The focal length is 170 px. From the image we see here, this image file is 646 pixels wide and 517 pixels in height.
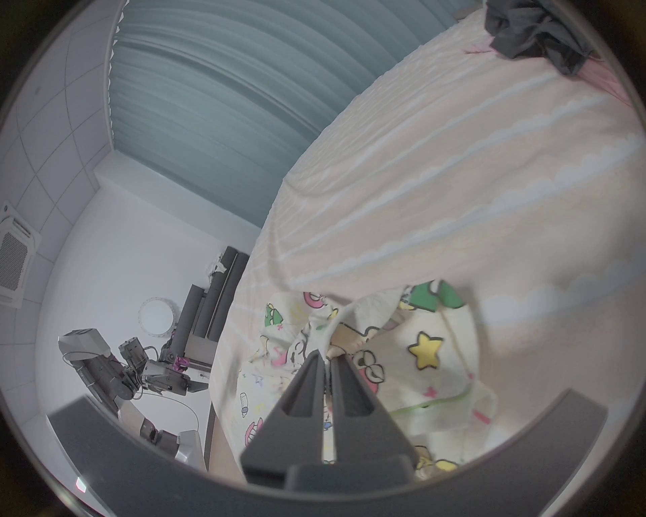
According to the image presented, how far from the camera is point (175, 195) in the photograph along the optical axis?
1.78 metres

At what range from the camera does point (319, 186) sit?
17.33 inches

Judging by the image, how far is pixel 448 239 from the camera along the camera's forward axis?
12.0cm

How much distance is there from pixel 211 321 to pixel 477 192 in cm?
235.5

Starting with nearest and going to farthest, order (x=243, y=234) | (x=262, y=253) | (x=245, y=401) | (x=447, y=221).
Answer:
(x=447, y=221)
(x=245, y=401)
(x=262, y=253)
(x=243, y=234)

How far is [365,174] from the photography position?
0.897 ft

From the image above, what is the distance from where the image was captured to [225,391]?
379 mm

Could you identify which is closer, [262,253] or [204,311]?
[262,253]

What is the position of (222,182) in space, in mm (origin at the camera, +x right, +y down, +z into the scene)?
(-1167, -888, 1762)

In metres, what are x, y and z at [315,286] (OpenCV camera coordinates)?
(-0.010, 0.040, 0.252)

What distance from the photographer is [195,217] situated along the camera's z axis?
6.297 ft

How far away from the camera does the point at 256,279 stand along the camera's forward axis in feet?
1.78

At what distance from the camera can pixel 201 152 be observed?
1406 millimetres

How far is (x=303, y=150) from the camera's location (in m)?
1.37

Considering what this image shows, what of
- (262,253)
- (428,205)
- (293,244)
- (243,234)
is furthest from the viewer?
(243,234)

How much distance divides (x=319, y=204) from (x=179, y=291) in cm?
226.6

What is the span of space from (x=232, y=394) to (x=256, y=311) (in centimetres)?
21.9

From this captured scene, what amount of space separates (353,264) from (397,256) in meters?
0.06

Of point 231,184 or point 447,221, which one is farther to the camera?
point 231,184

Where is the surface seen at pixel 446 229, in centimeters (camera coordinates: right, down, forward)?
(10.3, -2.4, 12.5)

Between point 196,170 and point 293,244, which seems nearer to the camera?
point 293,244

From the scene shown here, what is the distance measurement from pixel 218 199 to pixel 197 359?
204.9 centimetres

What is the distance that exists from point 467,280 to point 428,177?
0.12 meters
